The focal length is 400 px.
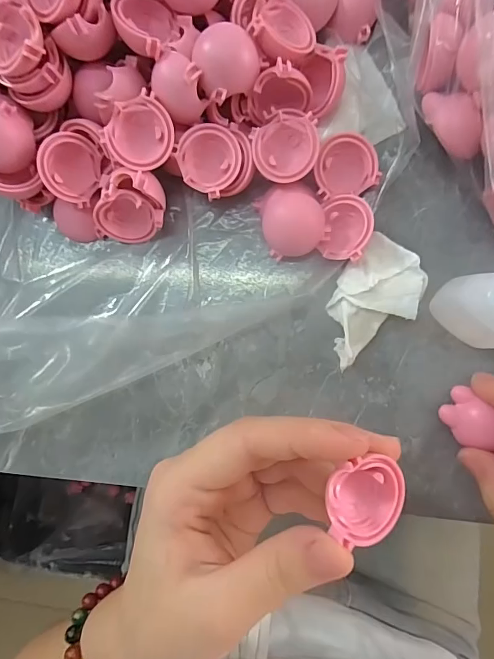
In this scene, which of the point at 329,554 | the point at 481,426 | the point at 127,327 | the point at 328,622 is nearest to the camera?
the point at 329,554

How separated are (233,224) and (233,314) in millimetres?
46

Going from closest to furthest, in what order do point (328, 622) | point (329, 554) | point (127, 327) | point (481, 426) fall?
1. point (329, 554)
2. point (481, 426)
3. point (127, 327)
4. point (328, 622)

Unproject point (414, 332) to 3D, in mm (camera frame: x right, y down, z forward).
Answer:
(82, 2, 198)

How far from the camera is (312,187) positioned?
0.630ft

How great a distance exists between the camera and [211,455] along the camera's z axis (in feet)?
0.466

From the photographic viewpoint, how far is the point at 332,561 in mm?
129

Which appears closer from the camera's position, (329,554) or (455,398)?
(329,554)

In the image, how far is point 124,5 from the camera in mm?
175

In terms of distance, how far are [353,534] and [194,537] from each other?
0.057 m

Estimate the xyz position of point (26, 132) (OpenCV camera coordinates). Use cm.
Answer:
(-10.2, -9.1, 18.8)

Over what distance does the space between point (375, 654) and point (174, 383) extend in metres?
0.272

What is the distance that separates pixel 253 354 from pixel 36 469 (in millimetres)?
129

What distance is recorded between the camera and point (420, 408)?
0.197m

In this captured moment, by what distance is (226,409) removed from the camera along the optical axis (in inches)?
8.08

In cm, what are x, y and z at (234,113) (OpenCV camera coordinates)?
(-0.6, -10.1, 19.2)

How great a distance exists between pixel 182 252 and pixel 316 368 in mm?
89

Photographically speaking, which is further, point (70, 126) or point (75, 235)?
point (75, 235)

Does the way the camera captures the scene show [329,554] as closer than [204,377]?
Yes

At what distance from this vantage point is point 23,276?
213 millimetres

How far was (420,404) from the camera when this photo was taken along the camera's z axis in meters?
0.197

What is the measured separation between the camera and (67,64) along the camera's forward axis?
0.185 meters

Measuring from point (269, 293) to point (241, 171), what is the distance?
0.193ft
